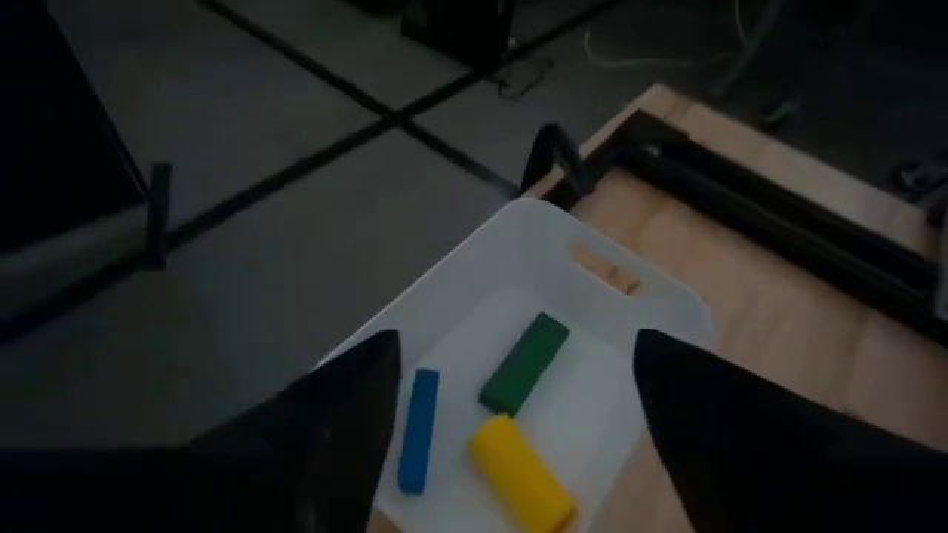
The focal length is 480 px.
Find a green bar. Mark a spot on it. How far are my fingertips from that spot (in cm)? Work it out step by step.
Where the fingertips would meet: at (522, 355), depth ≈ 11.0 cm
Green bar: at (525, 363), depth ≈ 30.7 cm
Ahead = object depth - fingertip depth = 30.7 - 11.0 = 19.7 cm
Right of the fingertips ≈ 2.0 cm
Down from the fingertips ≈ 4.0 cm
Straight-line distance = sqrt(ahead^2 + right^2 + down^2) = sqrt(19.7^2 + 2.0^2 + 4.0^2) = 20.2 cm
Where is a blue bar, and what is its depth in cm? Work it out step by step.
Position in the image: (419, 430)
Edge pixels: (409, 493), (427, 369)
Span in pixels = sqrt((427 - 409)^2 + (493 - 369)^2) = 125 px
Physical span ≈ 6.8 cm
Depth = focal length * physical span / span in pixels = 480 * 6.8 / 125 = 26.1 cm
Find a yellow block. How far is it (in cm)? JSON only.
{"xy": [520, 473], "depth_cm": 24.8}
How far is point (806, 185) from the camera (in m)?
0.492
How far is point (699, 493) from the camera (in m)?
0.081
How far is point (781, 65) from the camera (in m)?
2.434
